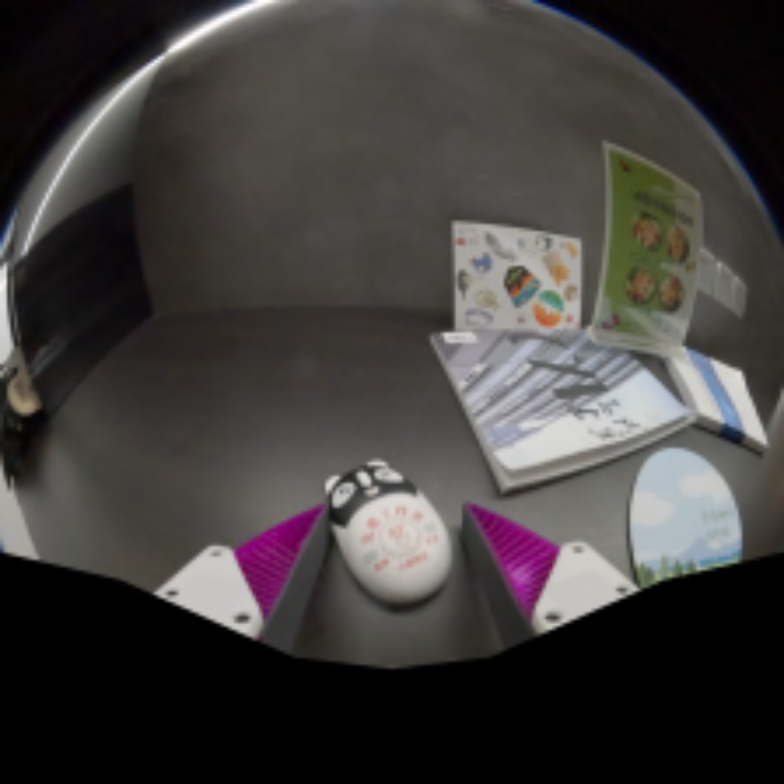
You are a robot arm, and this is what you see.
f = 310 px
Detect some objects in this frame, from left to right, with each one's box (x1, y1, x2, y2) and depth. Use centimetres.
- gray magazine: [430, 329, 693, 494]; 27.0 cm
- white sticker sheet: [452, 220, 581, 332]; 38.4 cm

